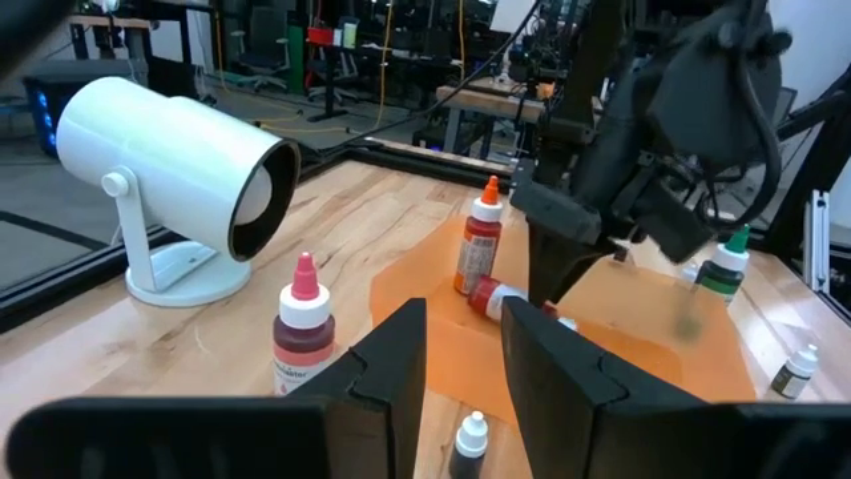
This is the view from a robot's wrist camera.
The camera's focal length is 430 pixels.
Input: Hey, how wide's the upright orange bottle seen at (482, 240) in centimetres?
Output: The upright orange bottle seen at (482, 240) measures 3.4 cm across.
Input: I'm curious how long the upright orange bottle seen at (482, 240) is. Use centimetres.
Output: The overall length of the upright orange bottle seen at (482, 240) works out to 12.3 cm.
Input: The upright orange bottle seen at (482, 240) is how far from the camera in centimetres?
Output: Looking through the camera, the upright orange bottle seen at (482, 240) is about 40.3 cm away.
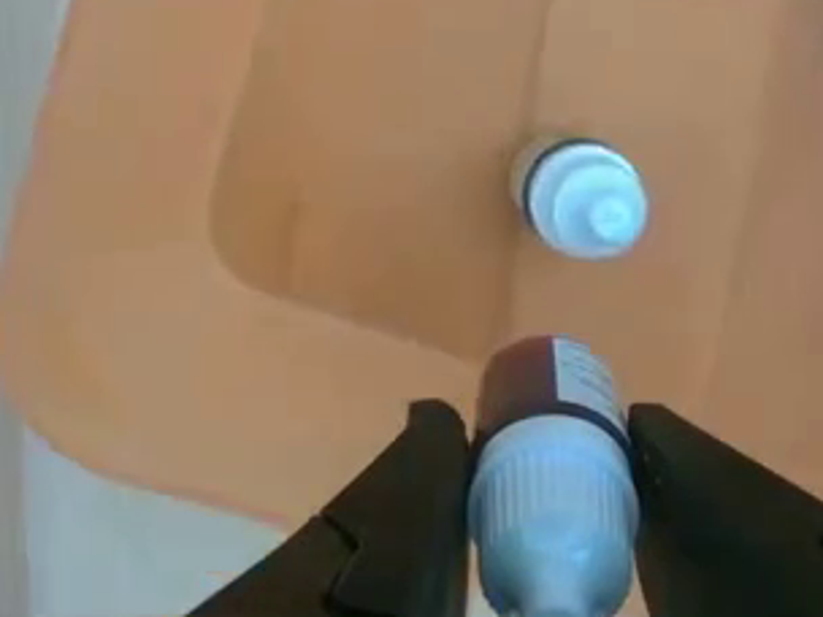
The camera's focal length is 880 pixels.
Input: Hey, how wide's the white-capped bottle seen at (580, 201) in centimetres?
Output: The white-capped bottle seen at (580, 201) measures 1.9 cm across.
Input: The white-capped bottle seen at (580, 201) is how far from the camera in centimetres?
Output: Looking through the camera, the white-capped bottle seen at (580, 201) is about 13.0 cm away.
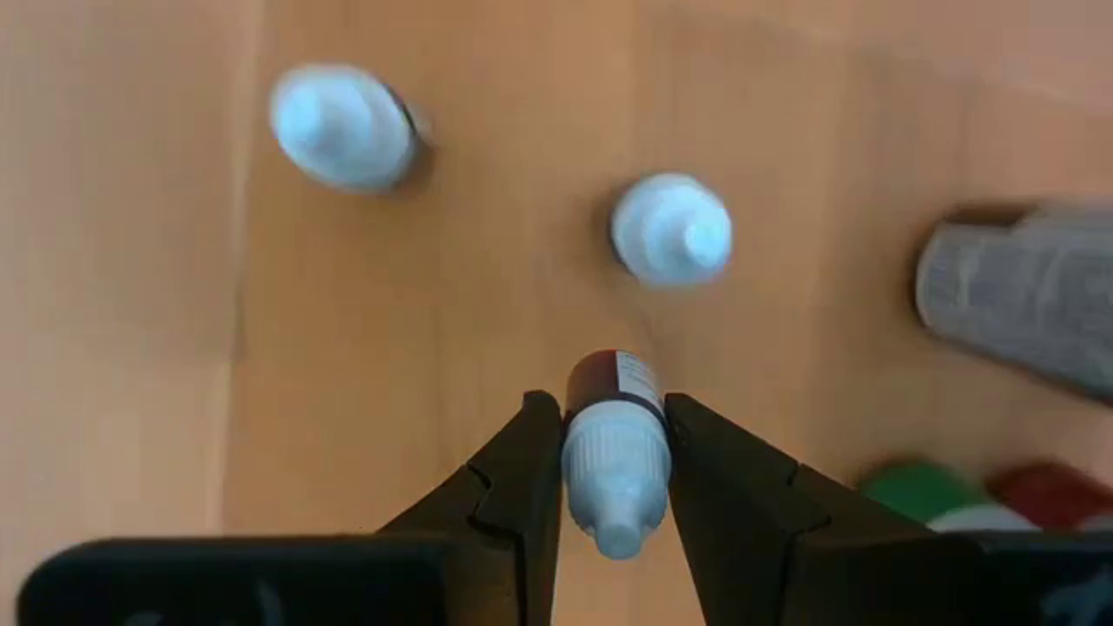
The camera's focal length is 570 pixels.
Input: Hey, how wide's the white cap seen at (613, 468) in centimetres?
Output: The white cap seen at (613, 468) measures 1.5 cm across.
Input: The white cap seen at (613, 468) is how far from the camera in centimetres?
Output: Looking through the camera, the white cap seen at (613, 468) is about 8.7 cm away.
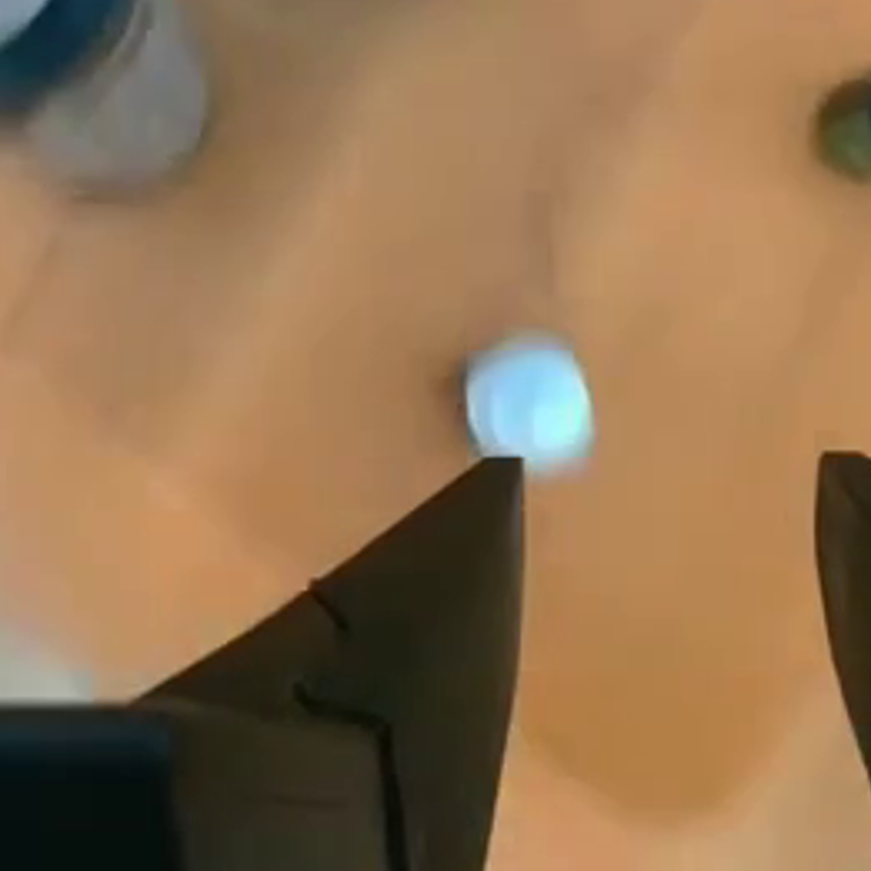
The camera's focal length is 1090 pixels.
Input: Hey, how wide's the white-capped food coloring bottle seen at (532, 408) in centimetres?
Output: The white-capped food coloring bottle seen at (532, 408) measures 2.0 cm across.
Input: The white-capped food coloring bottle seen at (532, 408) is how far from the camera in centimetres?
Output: Looking through the camera, the white-capped food coloring bottle seen at (532, 408) is about 17.1 cm away.
